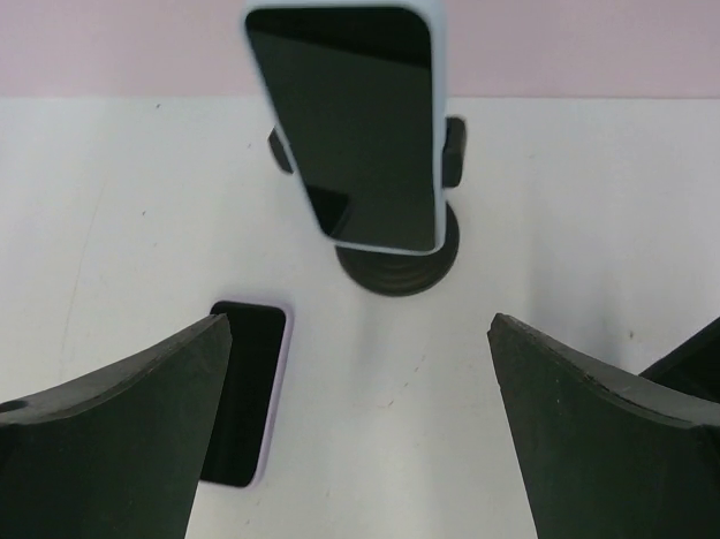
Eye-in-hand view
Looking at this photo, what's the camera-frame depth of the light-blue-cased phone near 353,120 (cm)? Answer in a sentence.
The distance from the camera to the light-blue-cased phone near 353,120 is 18.7 cm.
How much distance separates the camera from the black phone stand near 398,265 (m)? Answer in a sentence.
The z-distance from the camera to the black phone stand near 398,265 is 0.390 m.
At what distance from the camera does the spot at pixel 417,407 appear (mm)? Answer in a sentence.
The spot at pixel 417,407 is at a depth of 363 mm.
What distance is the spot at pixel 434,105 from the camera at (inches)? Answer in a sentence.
From the viewpoint of this photo, the spot at pixel 434,105 is 6.7 in away.
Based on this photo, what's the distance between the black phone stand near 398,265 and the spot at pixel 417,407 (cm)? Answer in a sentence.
The distance separating the black phone stand near 398,265 and the spot at pixel 417,407 is roughly 11.9 cm.
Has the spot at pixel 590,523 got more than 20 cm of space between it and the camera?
Nope
